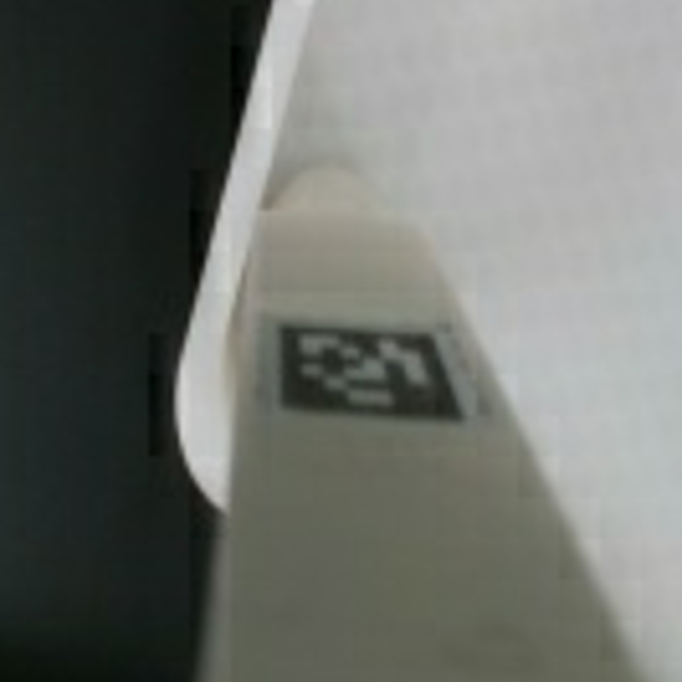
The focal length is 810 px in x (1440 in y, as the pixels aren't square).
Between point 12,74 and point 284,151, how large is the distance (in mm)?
59

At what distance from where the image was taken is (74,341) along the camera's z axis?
0.589ft

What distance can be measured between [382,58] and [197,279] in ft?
0.160

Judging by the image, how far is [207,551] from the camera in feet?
0.620

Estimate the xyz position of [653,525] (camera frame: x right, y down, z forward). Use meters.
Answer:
(0.072, 0.024, 0.193)

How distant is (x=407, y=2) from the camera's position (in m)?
0.172

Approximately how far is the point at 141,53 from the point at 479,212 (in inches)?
2.98

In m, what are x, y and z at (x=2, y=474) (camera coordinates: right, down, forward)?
(-0.079, 0.017, 0.183)

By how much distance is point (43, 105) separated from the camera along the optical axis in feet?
0.563

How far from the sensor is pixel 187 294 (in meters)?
0.180

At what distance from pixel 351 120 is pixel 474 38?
0.090 feet

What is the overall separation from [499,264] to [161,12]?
8.0cm

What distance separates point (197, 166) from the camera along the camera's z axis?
0.576ft

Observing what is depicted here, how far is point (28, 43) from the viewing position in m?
0.170

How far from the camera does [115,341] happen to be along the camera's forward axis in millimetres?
180

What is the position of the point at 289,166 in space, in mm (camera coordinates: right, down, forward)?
(-11, -21, 176)

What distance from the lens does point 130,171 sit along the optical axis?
0.574ft

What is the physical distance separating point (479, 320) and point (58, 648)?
0.355 ft
